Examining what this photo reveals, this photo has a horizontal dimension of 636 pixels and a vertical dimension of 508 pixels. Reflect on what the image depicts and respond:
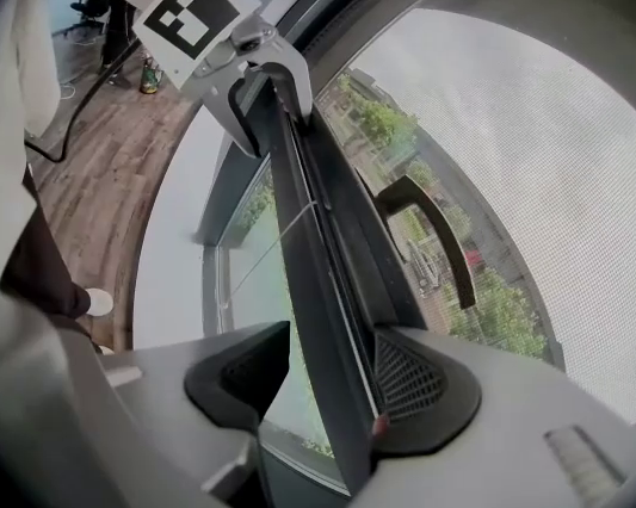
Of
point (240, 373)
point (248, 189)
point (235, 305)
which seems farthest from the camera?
point (235, 305)

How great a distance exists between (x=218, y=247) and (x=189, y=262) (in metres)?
0.17

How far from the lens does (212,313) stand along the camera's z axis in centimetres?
77.0

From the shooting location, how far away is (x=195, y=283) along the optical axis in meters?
0.77

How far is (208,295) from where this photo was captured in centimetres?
78.6

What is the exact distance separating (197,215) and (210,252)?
0.760 ft

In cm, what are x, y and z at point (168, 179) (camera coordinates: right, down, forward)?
(-90.3, -42.1, 86.2)

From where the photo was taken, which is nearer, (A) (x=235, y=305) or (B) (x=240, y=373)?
(B) (x=240, y=373)

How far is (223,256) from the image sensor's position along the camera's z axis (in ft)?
2.83

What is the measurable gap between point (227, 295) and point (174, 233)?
420mm

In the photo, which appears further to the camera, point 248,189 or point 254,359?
point 248,189

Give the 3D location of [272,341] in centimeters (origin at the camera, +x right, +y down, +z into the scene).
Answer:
(-2.1, 4.0, 7.8)

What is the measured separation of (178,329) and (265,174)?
0.74m

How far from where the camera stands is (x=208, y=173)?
1009 mm

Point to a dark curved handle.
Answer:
[445,234]

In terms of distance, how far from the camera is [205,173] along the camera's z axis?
3.275 ft

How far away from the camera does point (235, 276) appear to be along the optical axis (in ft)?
2.60

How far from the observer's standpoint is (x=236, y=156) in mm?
466
